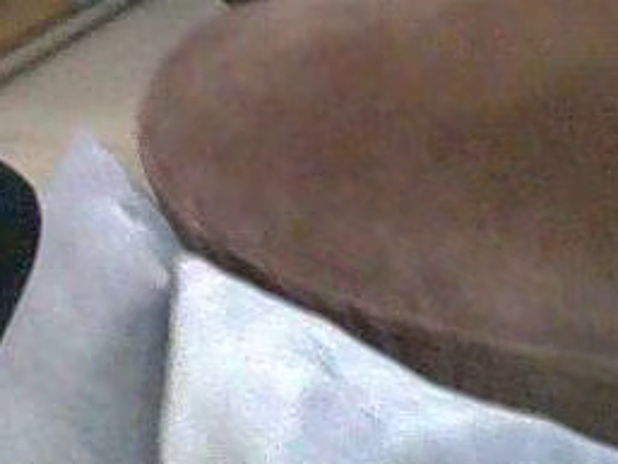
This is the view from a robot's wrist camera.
| shallower of the point at [409, 246] and the point at [34, 366] | the point at [409, 246] |
| depth of the point at [580, 191] | 43.8 cm |
| the point at [587, 361] depth value | 41.5 cm |
| distance camera to the point at [455, 171] | 47.5 cm |
| line length the point at [580, 191] to the point at [34, 366] | 34.0 cm |
